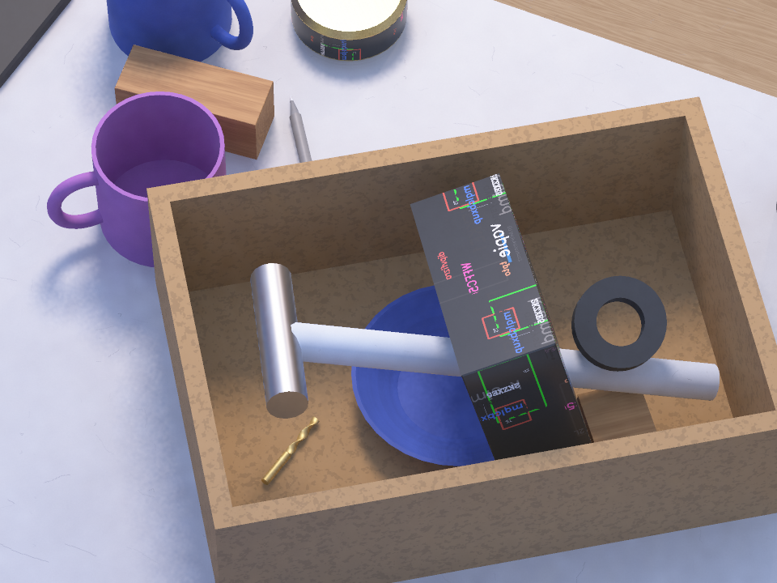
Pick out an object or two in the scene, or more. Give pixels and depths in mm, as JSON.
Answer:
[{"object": "box", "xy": [498, 321], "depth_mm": 2090}]

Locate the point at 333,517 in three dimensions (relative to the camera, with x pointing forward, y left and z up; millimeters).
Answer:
(2071, 34, -142)

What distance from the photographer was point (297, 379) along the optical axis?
207.8cm

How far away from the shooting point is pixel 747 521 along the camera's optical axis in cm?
219.4

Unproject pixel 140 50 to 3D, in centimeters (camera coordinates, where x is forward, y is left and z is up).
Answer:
(233.7, 17.7, 17.1)

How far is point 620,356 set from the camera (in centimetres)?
214.6

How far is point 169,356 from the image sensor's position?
2256mm

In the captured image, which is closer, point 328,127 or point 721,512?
point 721,512

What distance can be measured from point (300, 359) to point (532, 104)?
364mm

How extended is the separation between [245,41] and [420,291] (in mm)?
232

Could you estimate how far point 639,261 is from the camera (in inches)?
90.43

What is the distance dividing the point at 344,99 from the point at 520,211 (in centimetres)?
17.4

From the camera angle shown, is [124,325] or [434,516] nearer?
[434,516]

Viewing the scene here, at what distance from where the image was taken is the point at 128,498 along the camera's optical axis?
7.213 ft

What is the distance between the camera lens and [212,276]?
2270mm

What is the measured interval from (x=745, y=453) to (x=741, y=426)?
2.7 cm

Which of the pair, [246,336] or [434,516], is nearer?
[434,516]

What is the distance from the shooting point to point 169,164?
2.334 metres
